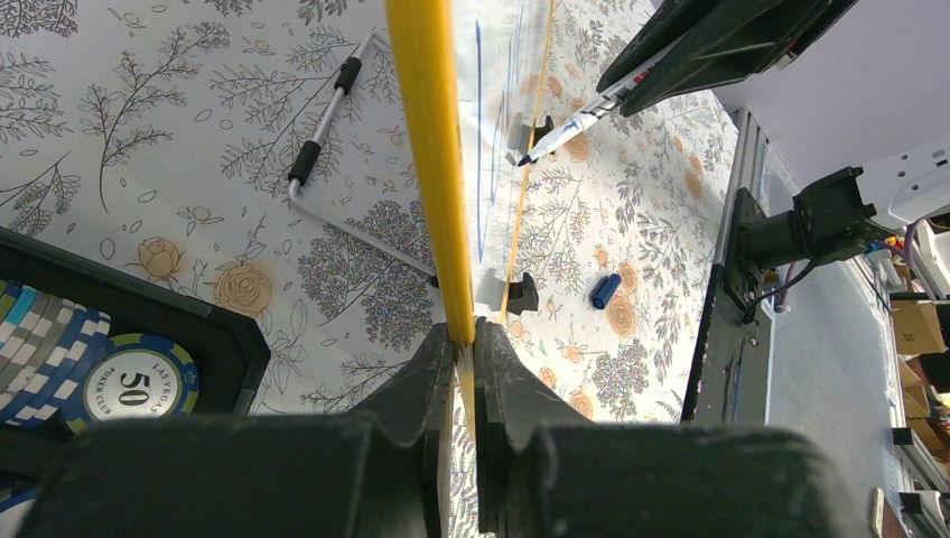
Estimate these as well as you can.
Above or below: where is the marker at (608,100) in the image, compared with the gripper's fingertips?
above
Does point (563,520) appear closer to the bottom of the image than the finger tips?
yes
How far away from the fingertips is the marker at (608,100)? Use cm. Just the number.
14.2
